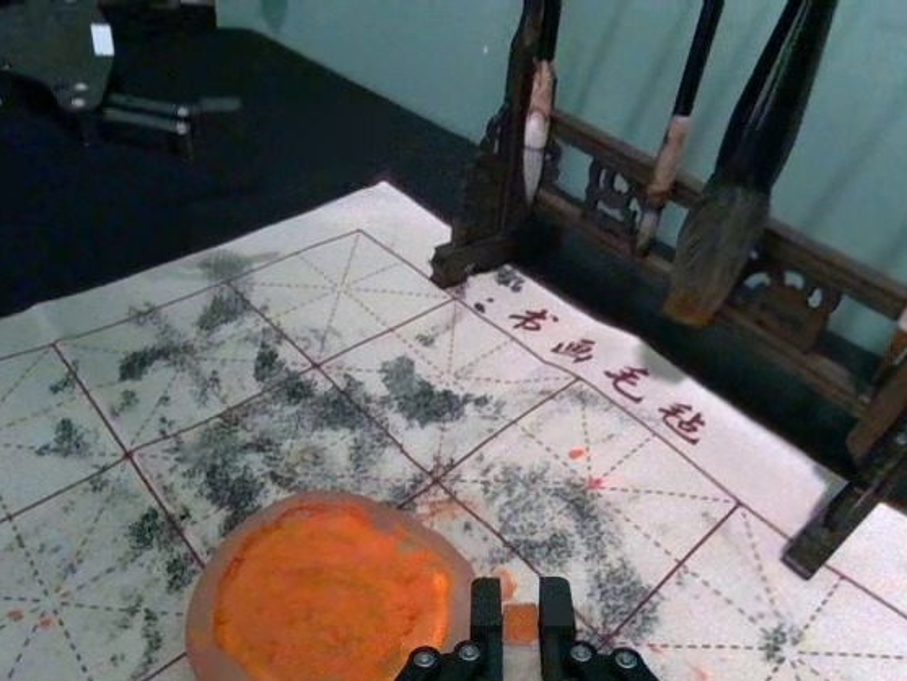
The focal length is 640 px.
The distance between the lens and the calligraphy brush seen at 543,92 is 12.6 inches.
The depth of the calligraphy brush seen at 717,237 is 10.1 inches.
